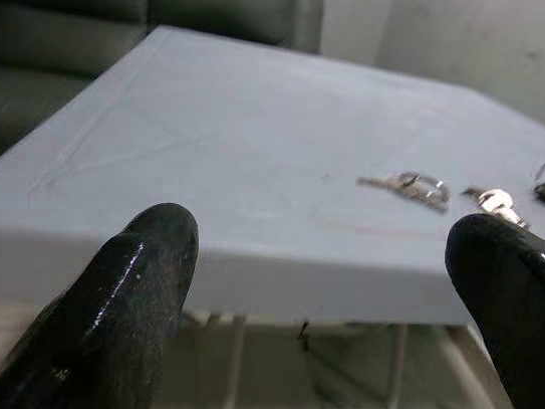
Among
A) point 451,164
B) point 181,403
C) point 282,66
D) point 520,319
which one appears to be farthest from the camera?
point 181,403

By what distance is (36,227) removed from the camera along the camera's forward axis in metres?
0.19

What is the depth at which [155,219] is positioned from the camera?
0.298ft

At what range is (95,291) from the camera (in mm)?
65

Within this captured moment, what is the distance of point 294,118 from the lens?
45.8 centimetres

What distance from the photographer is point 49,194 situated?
21.3 cm

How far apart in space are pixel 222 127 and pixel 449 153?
266 millimetres

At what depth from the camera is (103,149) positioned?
27.9 cm

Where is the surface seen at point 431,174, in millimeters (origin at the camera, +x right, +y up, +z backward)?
(153, 29, -381)

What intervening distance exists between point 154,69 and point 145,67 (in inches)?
0.47

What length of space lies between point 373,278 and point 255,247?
6.8cm

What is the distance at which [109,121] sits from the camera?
1.081 ft

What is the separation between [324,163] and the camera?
0.35 meters

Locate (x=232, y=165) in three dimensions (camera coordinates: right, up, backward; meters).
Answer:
(-0.029, 0.030, -0.303)

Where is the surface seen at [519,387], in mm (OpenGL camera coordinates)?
(45, -33, -73)

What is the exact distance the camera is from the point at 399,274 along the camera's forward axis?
22.5 centimetres

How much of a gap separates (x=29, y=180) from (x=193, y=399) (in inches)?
33.40

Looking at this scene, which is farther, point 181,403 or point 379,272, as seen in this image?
point 181,403

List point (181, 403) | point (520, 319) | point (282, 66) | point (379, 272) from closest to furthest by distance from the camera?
point (520, 319)
point (379, 272)
point (282, 66)
point (181, 403)

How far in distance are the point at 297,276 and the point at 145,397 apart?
5.57 inches

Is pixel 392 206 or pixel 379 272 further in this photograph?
pixel 392 206

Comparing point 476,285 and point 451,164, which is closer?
point 476,285
